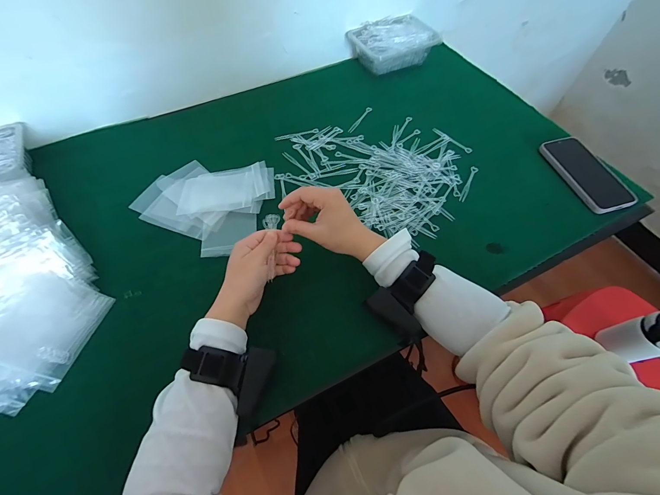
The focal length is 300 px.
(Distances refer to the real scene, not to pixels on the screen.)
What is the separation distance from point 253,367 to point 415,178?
1.341 ft

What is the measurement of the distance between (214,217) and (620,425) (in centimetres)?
50.1

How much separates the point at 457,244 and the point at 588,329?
0.543 metres

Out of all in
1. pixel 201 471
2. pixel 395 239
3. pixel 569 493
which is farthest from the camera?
pixel 395 239

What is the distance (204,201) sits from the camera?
49.7 centimetres

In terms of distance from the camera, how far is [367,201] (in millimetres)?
496

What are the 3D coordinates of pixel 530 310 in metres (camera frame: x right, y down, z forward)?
(0.229, 0.073, 0.348)

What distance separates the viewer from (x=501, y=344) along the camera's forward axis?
0.320 meters

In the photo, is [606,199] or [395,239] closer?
[395,239]

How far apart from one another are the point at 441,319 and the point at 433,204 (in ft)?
0.675

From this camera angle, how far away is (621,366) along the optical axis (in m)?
0.269

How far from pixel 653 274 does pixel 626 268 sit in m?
0.089

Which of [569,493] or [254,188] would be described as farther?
[254,188]

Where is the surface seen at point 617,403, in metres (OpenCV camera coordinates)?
(0.219, 0.118, 0.231)

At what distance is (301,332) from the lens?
0.511 metres

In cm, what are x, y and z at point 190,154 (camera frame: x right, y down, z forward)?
(-28.4, -18.9, 61.6)

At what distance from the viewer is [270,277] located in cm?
41.6

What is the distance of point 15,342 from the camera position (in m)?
0.355

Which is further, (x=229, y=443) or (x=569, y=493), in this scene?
(x=229, y=443)

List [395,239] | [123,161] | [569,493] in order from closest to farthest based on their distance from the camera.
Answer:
[569,493] < [395,239] < [123,161]

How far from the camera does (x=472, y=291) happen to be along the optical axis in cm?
36.7

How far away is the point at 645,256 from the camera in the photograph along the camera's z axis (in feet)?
4.044

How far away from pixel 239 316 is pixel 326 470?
0.257m
